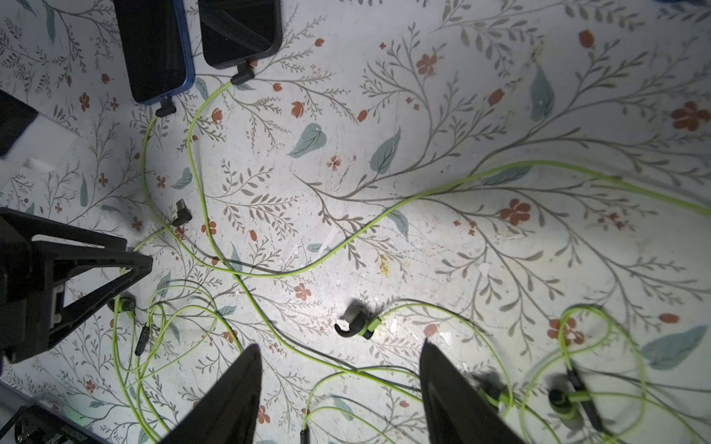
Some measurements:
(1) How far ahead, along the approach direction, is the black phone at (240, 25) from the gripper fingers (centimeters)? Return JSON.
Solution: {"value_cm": 17.5}
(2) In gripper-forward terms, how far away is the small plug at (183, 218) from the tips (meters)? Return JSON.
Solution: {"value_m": 0.140}
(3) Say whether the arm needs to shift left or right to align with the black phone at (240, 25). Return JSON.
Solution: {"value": "left"}
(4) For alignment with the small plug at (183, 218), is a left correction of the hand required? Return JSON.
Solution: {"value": true}
